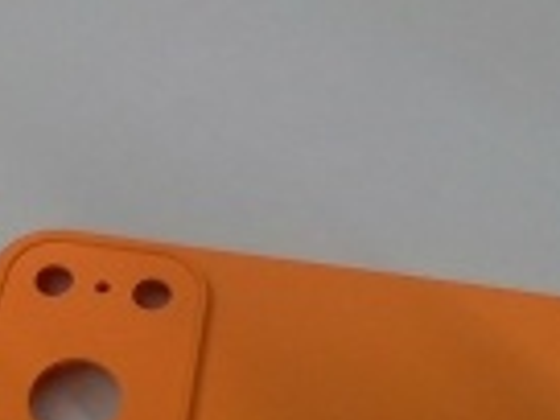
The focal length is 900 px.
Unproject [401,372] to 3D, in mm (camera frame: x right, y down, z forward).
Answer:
(23, 31, 177)

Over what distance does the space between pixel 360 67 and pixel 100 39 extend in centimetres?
7.2

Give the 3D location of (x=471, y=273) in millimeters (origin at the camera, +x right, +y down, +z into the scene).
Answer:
(42, 14, 209)

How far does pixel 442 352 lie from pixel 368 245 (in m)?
0.038

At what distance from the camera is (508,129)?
0.240 meters

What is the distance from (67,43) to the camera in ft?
0.809

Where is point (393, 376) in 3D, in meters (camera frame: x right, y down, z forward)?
(0.021, 0.032, 0.177)

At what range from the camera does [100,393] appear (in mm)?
170

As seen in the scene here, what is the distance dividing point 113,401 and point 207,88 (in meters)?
0.100

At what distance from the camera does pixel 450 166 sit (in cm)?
23.0

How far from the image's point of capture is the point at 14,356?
0.169m

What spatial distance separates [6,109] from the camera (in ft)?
0.748

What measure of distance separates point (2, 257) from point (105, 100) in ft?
0.213

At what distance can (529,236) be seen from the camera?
218 mm

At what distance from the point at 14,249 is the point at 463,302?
9.4 centimetres

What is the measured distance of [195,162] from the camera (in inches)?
8.75

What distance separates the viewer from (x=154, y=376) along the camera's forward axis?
169mm

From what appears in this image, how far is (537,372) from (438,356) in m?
0.019
